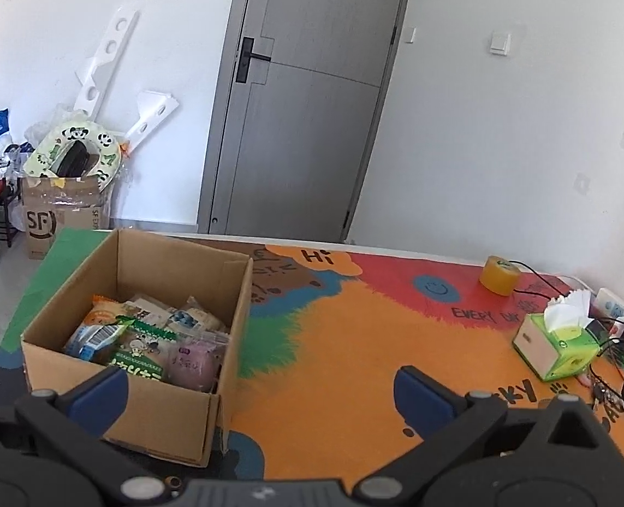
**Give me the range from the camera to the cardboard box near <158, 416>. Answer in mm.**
250

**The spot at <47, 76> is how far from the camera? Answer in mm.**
1492

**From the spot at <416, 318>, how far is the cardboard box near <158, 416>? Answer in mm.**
430

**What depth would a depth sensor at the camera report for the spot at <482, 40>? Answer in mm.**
1314

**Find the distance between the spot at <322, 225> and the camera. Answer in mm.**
2316

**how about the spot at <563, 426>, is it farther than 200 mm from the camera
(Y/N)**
N

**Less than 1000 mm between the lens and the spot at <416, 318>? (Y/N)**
Y

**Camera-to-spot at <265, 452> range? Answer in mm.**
323

